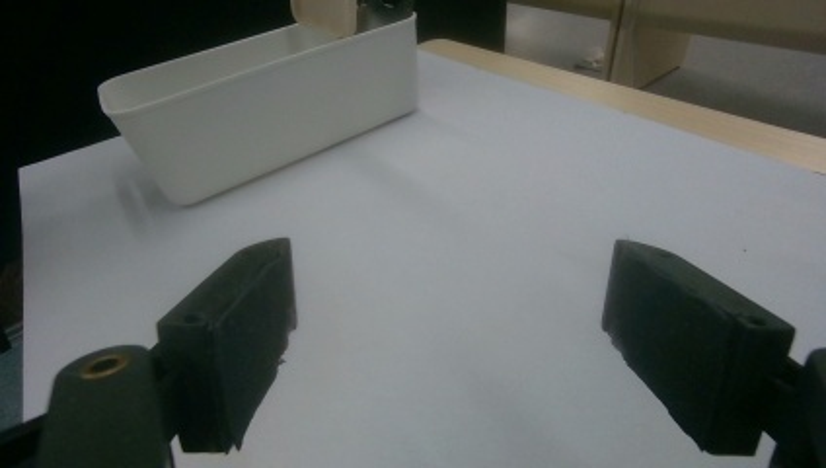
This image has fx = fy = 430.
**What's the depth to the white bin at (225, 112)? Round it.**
approximately 34 centimetres

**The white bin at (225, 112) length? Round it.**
approximately 26 centimetres

